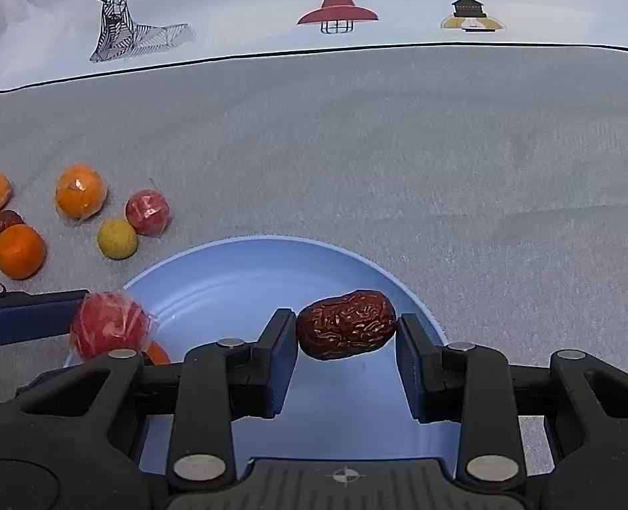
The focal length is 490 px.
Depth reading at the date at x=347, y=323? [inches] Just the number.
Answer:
5.5
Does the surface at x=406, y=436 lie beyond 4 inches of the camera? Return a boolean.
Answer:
true
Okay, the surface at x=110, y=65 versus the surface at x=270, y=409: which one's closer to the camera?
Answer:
surface at x=270, y=409
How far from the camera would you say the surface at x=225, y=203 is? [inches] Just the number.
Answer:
12.9
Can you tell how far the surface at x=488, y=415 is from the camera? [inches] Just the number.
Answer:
2.9
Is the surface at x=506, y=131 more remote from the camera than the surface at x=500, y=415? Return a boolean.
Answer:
true
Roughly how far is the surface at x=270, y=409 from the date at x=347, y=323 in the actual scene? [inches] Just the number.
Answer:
1.8
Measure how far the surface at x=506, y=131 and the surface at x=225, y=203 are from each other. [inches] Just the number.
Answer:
8.2
